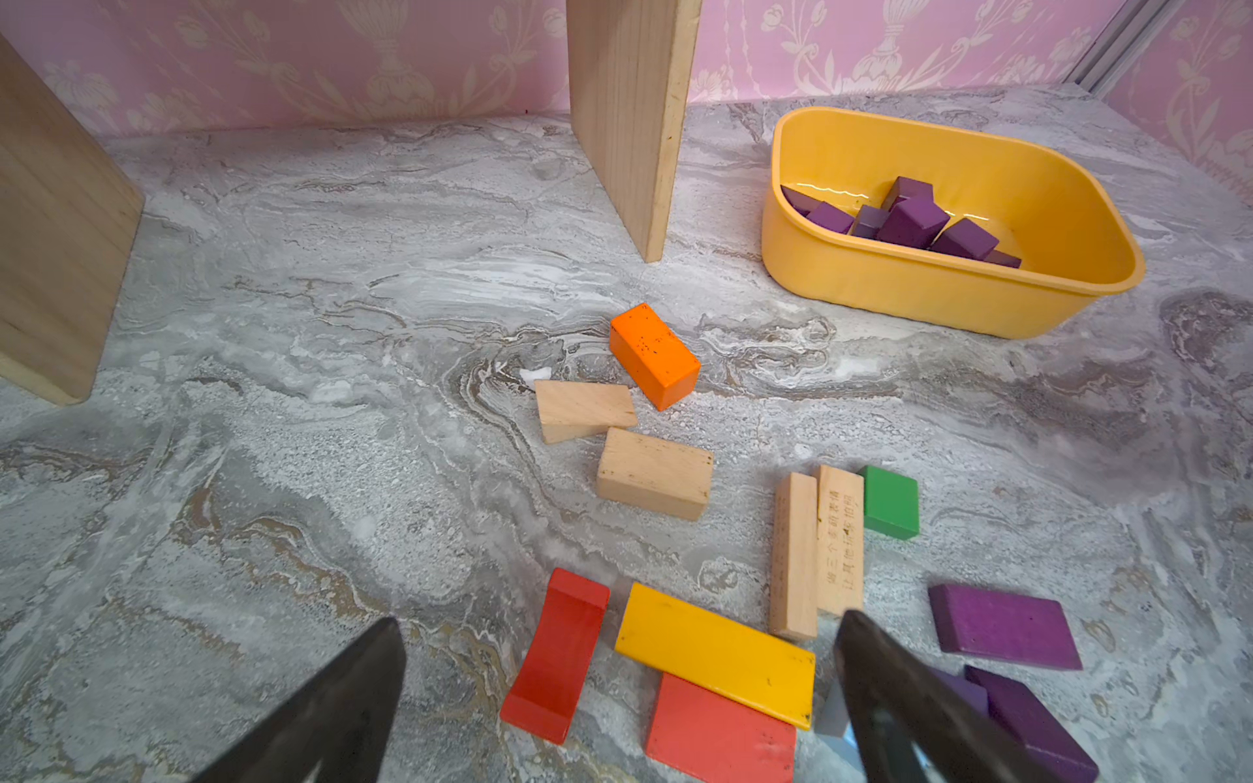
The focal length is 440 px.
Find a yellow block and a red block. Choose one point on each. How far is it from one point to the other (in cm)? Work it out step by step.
Yellow block: pixel (676, 637), depth ≈ 20.6 cm
Red block: pixel (541, 703), depth ≈ 18.3 cm
Offset in the image plane ≈ 6.0 cm
Depth offset = 20.6 - 18.3 = 2.3 cm
Straight-line distance = sqrt(offset in the image plane^2 + depth offset^2) = sqrt(6.0^2 + 2.3^2) = 6.4 cm
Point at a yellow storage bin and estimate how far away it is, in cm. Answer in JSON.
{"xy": [1007, 183], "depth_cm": 37.5}
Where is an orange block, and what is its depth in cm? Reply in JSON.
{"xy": [646, 346], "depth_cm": 27.6}
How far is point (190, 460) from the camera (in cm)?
25.3
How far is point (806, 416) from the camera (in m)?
0.290
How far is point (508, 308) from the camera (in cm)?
32.5
